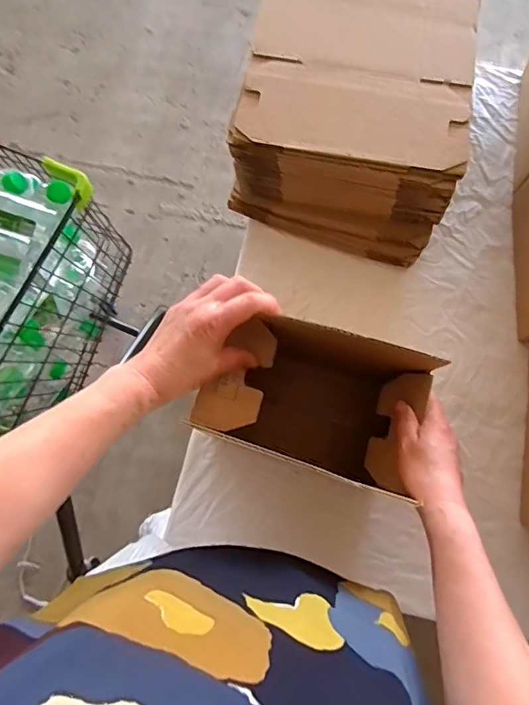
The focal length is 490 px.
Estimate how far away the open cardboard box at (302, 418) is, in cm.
54.1
